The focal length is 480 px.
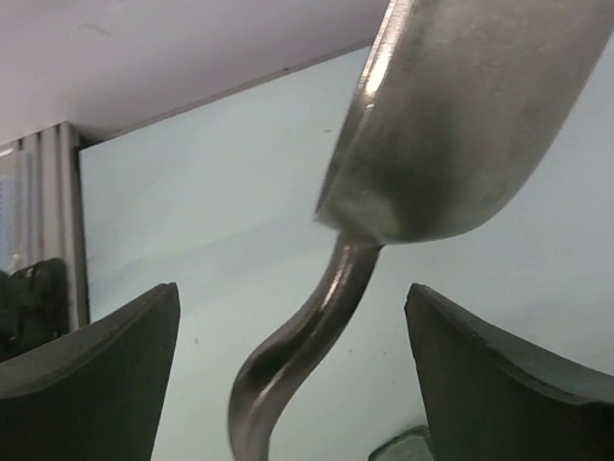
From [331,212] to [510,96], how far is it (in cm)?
4.6

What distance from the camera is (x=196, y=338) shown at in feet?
1.645

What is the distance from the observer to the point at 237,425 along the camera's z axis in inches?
5.38

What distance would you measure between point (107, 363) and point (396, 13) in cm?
9.0

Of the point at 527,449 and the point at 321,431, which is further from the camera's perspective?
the point at 321,431

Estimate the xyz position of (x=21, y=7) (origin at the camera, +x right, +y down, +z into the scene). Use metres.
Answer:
(-0.310, -0.241, 0.508)

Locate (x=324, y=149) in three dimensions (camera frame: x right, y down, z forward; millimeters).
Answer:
(20, -96, 565)

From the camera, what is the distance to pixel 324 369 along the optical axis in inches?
18.22

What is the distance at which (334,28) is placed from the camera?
25.31 inches

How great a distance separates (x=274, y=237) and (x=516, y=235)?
0.251m

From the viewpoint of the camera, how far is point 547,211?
0.482 meters

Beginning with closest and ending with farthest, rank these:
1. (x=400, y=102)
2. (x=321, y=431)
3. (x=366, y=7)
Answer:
(x=400, y=102), (x=321, y=431), (x=366, y=7)

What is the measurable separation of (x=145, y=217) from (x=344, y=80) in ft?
0.980

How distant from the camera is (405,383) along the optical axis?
443 millimetres

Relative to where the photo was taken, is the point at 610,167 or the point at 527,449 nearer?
the point at 527,449

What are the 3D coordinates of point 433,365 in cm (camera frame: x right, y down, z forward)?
(3.3, 3.5, 12.3)

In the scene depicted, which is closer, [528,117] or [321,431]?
[528,117]

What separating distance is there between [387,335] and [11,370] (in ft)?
1.351

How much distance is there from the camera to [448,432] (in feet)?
0.363

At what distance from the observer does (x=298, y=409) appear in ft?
1.484

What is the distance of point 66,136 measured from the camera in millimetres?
653

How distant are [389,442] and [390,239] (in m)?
0.359

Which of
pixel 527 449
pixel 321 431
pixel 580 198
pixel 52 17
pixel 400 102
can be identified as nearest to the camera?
pixel 527 449
